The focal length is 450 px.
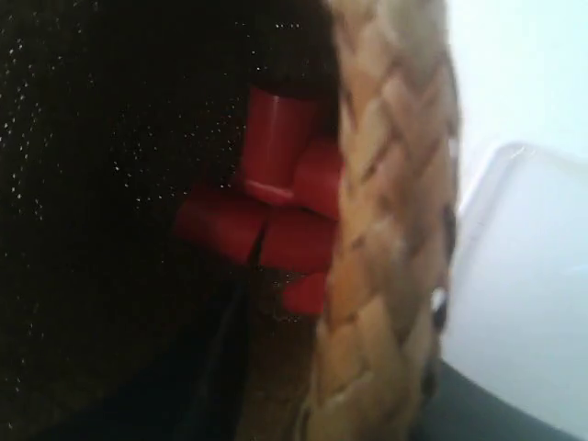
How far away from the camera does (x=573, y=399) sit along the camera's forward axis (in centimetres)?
32.7

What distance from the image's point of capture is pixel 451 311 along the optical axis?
0.36m

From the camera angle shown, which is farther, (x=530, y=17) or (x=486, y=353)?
(x=530, y=17)

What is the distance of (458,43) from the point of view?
484 millimetres

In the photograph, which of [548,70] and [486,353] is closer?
[486,353]

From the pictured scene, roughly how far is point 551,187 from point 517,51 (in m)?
0.16

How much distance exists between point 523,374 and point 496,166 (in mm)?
178

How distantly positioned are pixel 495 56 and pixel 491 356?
0.987 feet

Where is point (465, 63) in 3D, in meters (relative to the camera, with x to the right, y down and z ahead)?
(0.178, -0.141, 0.471)

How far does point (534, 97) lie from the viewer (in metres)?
0.44

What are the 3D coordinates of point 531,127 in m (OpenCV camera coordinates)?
(0.224, -0.069, 0.430)

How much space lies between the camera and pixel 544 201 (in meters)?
0.40

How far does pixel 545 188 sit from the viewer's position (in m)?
0.40

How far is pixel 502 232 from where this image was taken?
38.7cm

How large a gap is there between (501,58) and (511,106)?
0.200 feet

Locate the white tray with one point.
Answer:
(524, 276)

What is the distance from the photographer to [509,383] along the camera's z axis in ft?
1.10

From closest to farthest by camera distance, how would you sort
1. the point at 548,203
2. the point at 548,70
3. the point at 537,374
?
the point at 537,374, the point at 548,203, the point at 548,70
